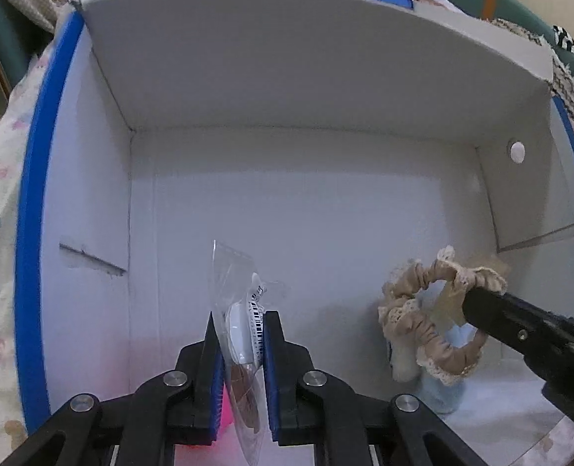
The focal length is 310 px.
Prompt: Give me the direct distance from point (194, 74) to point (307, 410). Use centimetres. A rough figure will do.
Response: Approx. 17 cm.

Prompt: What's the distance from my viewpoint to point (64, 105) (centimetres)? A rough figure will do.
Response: Approx. 9 cm.

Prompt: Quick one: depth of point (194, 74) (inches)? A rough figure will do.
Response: Approx. 6 in.

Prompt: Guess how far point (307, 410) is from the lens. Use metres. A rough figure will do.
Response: Approx. 0.07 m.

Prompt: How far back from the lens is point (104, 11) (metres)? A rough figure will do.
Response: Approx. 0.09 m.

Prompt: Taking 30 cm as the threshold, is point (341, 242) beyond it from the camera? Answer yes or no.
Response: No.

